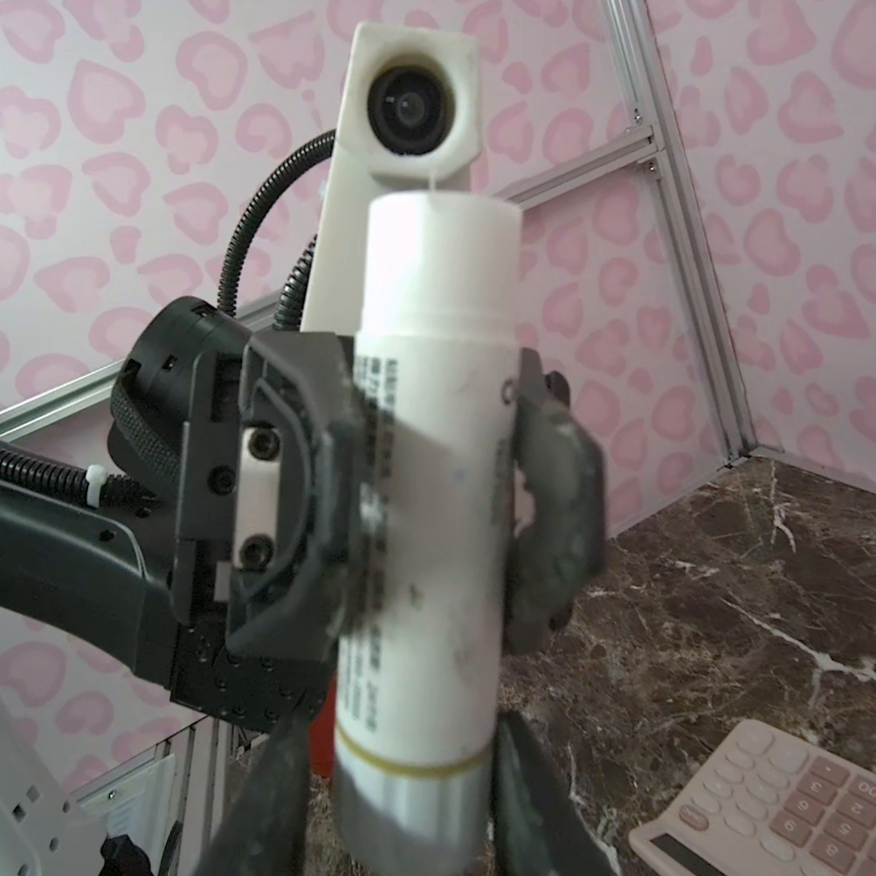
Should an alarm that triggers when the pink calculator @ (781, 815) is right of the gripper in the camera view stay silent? No
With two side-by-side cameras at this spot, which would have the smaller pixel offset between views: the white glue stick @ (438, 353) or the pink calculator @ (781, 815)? The pink calculator
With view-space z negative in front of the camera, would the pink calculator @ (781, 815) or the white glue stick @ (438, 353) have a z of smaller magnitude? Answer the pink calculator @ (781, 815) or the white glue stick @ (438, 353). The white glue stick
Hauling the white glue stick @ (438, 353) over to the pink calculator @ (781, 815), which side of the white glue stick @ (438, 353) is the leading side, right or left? Right
